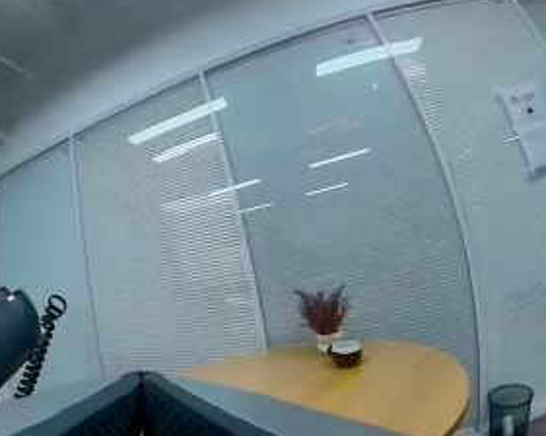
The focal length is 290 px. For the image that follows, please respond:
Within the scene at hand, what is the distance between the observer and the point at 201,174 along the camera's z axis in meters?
1.605

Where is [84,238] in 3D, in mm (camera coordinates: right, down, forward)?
(-1186, 126, 1608)

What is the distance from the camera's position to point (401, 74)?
5.209 ft

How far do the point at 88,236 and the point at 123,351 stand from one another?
777mm

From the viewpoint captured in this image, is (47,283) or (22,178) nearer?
(47,283)

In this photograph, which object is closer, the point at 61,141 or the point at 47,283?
the point at 47,283

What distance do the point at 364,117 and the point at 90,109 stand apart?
1743 mm

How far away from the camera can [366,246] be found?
4.861 ft

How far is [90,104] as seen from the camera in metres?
1.742

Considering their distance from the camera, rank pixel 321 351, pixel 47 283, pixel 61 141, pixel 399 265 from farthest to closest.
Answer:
1. pixel 61 141
2. pixel 47 283
3. pixel 399 265
4. pixel 321 351

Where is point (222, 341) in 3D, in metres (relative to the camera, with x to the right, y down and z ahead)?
(-0.231, 0.643, 1.462)

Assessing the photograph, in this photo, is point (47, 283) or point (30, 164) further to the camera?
point (30, 164)

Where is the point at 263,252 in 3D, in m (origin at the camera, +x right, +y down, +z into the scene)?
(-0.045, 0.170, 1.519)

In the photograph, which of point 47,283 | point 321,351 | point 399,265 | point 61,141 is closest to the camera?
point 321,351

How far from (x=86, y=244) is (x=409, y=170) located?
188.1 cm

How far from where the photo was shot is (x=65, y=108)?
5.789 ft

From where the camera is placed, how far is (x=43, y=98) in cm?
180.7

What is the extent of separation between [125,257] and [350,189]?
128.7cm

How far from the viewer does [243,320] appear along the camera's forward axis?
1.473 m

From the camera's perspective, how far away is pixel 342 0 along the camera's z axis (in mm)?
1679

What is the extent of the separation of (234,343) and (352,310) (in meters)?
0.603

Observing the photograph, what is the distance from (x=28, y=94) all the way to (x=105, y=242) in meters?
1.662

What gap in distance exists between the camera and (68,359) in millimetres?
1490
